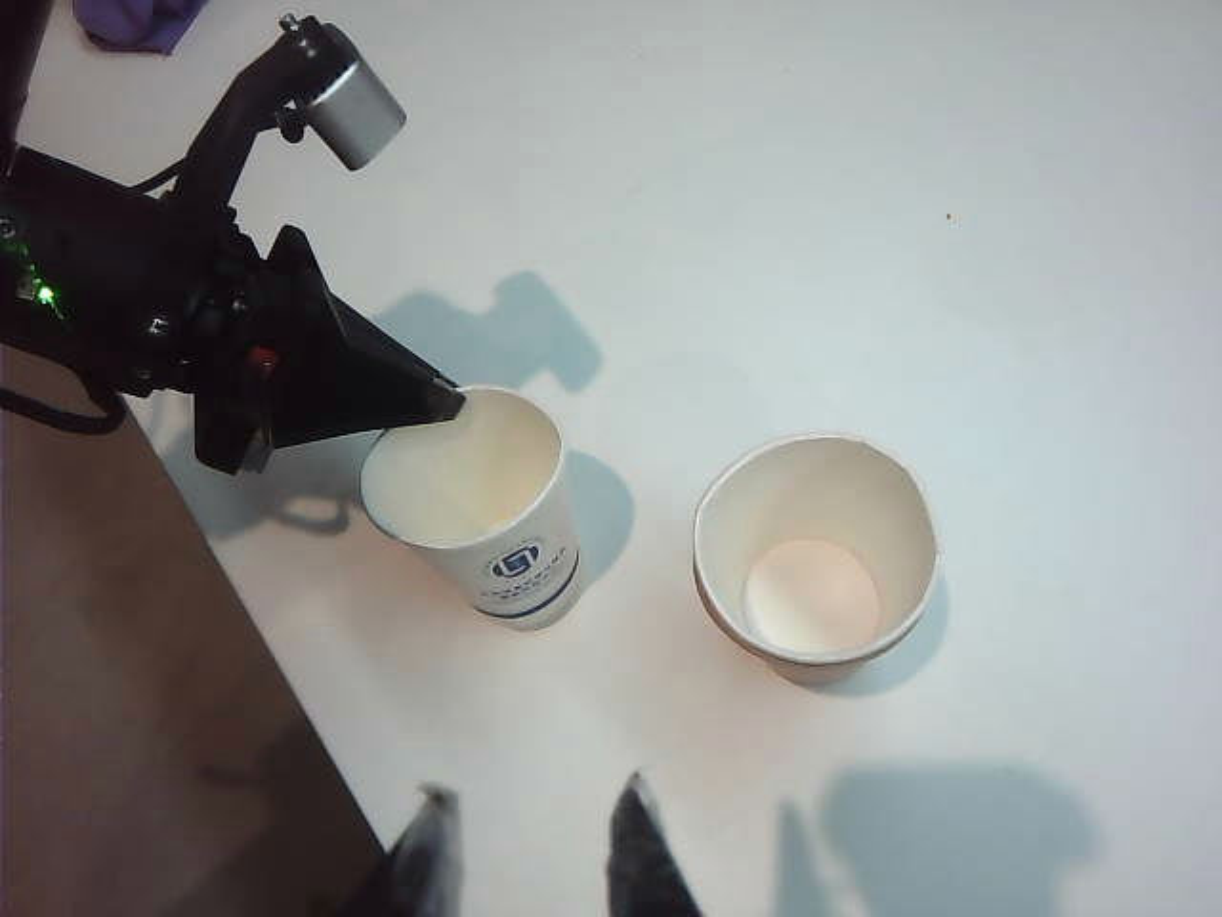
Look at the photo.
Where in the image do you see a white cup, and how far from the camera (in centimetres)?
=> (480,505), 36 centimeters
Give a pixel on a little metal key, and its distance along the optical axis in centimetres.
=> This image doesn't seem to have a little metal key in it.
